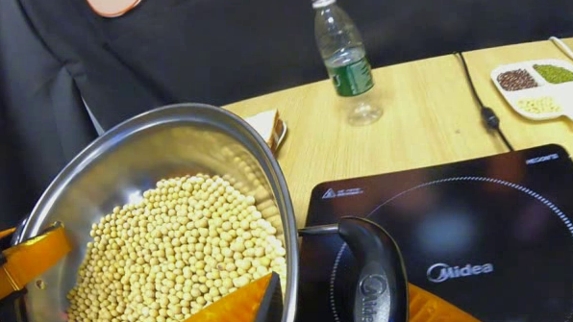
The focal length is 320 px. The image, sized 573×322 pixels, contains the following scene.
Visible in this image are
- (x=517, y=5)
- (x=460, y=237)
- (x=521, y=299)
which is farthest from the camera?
(x=517, y=5)

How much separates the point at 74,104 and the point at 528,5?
48.90 inches

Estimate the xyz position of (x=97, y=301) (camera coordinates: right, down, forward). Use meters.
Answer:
(-0.163, 0.132, 0.205)

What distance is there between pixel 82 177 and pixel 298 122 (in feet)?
1.218

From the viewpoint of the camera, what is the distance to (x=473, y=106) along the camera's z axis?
0.368m

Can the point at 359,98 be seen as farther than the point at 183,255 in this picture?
Yes

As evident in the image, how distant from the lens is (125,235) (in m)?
0.248

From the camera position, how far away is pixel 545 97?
290 mm

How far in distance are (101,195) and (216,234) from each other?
14.5 cm

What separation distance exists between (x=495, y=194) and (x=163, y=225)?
0.264 metres

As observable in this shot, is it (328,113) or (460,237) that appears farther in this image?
(328,113)

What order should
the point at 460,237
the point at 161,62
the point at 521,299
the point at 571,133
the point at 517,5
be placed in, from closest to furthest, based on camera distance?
the point at 521,299, the point at 460,237, the point at 571,133, the point at 517,5, the point at 161,62

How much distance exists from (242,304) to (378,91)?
47.8cm

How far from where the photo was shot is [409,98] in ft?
1.501

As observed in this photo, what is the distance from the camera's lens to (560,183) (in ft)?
0.561

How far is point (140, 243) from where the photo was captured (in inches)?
9.34

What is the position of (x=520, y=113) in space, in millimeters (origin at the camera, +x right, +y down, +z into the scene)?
(276, -66, 297)

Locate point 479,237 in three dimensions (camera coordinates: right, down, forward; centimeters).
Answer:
(13.1, 6.0, 18.1)

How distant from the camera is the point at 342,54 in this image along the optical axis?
1.240ft

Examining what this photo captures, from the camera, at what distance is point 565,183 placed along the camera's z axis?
0.552 ft

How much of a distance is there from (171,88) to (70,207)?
61.7cm

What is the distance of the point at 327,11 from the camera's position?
0.352 m

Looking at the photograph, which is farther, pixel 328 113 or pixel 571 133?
pixel 328 113
